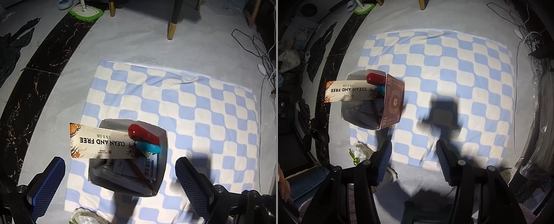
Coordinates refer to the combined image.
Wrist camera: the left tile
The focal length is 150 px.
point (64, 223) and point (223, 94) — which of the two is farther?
point (223, 94)

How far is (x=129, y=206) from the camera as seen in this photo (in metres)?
0.512

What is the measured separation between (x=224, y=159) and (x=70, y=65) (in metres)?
0.927

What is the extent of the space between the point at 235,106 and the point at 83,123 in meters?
0.763

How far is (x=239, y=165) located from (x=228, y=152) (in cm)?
10.0

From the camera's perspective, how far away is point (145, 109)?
25.24 inches

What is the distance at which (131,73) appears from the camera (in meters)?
0.697

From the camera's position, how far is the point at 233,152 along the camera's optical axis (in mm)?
583

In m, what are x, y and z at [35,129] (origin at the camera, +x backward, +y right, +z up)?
(-0.605, -0.515, -0.086)

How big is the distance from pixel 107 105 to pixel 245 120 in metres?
0.727

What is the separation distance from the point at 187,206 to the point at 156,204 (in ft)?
0.462

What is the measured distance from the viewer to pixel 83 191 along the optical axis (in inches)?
20.56

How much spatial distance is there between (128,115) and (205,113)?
0.360 metres

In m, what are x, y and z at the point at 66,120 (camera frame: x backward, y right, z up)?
(-0.622, -0.331, -0.038)

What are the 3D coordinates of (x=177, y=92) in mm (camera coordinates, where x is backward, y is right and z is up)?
(-668, 189, 90)

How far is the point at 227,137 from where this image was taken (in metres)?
0.604

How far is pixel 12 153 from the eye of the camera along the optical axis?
556 millimetres

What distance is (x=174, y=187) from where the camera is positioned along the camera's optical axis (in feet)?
1.767

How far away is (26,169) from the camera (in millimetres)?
538

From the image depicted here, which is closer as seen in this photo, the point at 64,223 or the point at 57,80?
the point at 64,223
